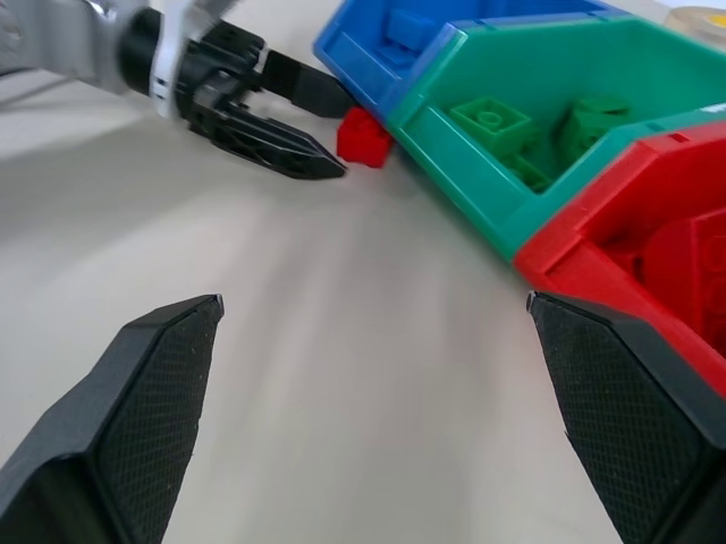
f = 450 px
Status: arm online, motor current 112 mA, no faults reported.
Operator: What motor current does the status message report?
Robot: The status message reports a motor current of 112 mA.
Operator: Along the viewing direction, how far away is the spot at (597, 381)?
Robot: It's 7.6 centimetres away.
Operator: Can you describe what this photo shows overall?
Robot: A wrist camera looks out between two dark gripper fingers over a pale, smooth surface. Blue, green and red plastic bins stand in a row at the upper right, with toy bricks inside them. Another robot arm with a black gripper reaches in from the upper left towards a small red brick.
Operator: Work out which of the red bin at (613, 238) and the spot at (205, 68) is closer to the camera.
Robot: The red bin at (613, 238) is in front.
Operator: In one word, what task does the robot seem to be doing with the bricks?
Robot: Sorting
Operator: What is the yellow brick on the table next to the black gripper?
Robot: The brick next to the black gripper is red, not yellow, and it looks like a small toy building brick.
